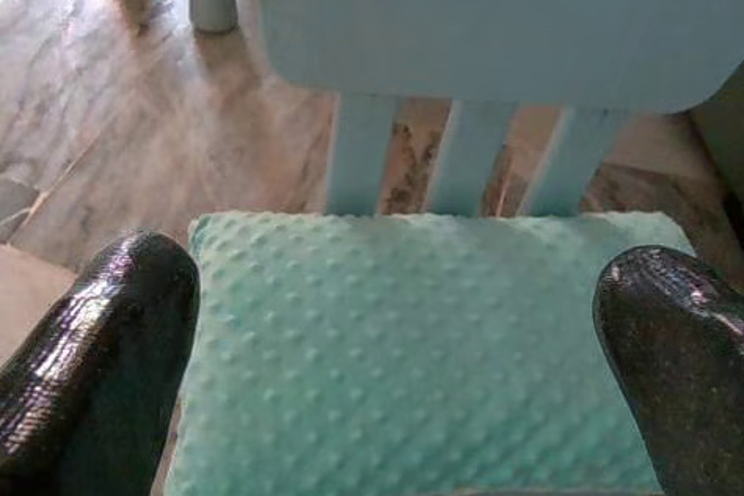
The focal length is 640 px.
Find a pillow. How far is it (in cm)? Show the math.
Location: (415, 366)
Edge pixels: (423, 494), (424, 215)
Size in pixels = sqrt((424 - 423)**2 + (494 - 215)**2) = 279 px
Real size ~ 20.9 cm
Depth = focal length * real size / size in pixels = 640 * 20.9 / 279 = 47.9 cm
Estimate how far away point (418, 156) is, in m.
1.005
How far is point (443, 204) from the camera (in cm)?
55.0
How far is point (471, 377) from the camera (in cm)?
43.8
